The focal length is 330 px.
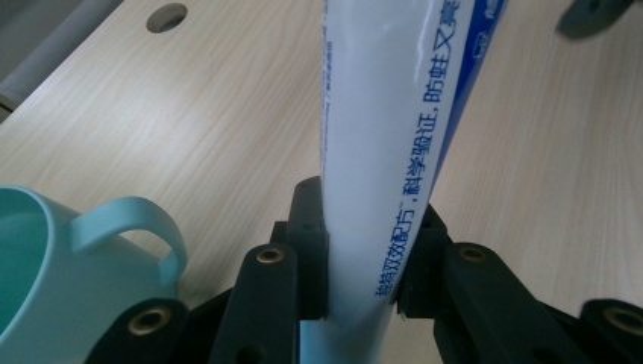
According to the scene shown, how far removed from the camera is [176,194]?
253 millimetres

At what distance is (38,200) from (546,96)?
30.6 centimetres

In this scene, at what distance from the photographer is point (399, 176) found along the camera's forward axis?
65 mm

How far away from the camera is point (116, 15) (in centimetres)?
38.4

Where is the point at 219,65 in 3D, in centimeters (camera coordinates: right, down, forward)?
(-9.7, -11.0, 31.0)

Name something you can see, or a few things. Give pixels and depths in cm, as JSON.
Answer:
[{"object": "tube", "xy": [395, 114], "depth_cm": 5.8}, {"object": "mug", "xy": [46, 266], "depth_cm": 12.3}]

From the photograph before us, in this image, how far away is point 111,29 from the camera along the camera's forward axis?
1.221 ft

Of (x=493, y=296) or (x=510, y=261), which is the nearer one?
(x=493, y=296)

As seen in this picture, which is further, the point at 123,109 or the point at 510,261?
the point at 123,109

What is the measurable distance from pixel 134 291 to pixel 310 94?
0.615ft

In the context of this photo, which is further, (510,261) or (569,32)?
(510,261)

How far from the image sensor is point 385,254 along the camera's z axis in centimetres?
7.5

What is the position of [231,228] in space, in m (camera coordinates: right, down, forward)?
(-0.064, 0.032, 0.232)

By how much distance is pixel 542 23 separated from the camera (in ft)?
0.87

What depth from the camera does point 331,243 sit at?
7.8 cm

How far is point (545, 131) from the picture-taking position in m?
0.22

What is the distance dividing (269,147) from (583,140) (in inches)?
8.53

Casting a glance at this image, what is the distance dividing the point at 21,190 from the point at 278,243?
13.8cm
